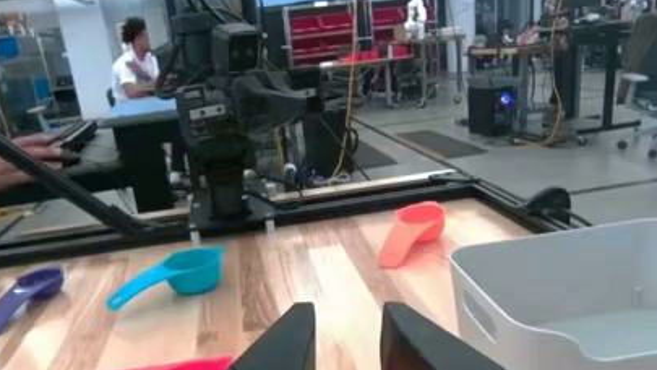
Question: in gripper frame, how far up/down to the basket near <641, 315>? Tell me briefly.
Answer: The gripper should go 16.0 centimeters down.

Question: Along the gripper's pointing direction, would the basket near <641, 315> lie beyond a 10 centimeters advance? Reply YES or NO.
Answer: YES.

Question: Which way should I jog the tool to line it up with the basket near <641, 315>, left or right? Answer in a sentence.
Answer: With respect to the fingers, the basket near <641, 315> is located on the right.

